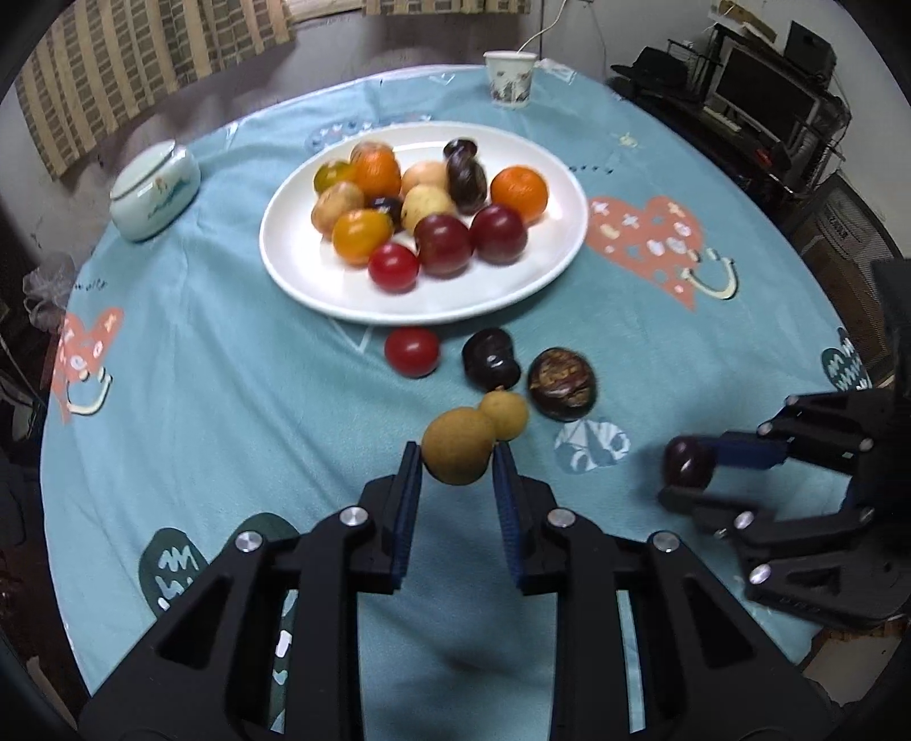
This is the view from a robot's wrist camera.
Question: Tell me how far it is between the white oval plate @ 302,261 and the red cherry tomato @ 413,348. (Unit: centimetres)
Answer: ~12.0 centimeters

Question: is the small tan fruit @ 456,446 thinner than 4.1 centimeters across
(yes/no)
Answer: Yes

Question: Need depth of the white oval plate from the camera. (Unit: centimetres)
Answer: ~23.4 centimeters

